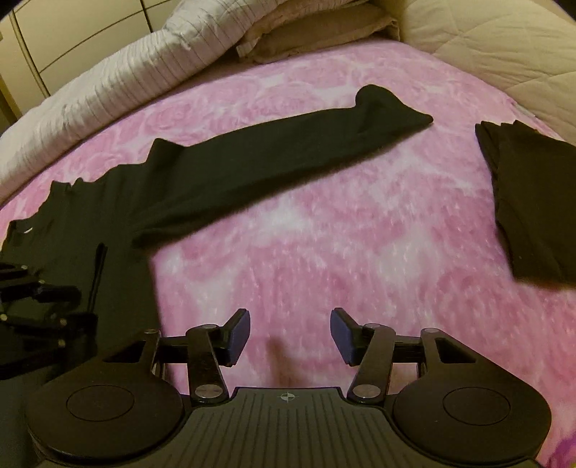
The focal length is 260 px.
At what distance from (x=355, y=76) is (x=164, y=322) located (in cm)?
42.7

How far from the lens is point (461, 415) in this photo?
4.0 centimetres

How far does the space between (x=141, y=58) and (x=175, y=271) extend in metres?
0.472

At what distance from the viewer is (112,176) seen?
1.003 ft

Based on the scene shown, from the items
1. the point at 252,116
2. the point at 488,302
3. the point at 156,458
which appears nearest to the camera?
the point at 156,458

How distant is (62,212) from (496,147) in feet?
1.960

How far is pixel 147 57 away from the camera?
0.383 m

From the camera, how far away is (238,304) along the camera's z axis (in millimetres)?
182

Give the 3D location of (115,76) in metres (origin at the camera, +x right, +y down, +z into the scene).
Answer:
(-0.337, -0.340, 0.378)

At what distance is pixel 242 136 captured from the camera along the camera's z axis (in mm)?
297

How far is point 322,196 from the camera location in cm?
22.6

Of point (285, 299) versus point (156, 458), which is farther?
point (285, 299)

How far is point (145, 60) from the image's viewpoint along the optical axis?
0.385 m

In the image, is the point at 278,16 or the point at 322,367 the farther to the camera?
the point at 278,16

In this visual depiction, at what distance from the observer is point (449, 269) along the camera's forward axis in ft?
0.554

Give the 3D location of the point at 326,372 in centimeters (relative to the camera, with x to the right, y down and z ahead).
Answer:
(2.7, 7.7, 14.7)

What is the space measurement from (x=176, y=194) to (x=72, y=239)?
0.529 ft
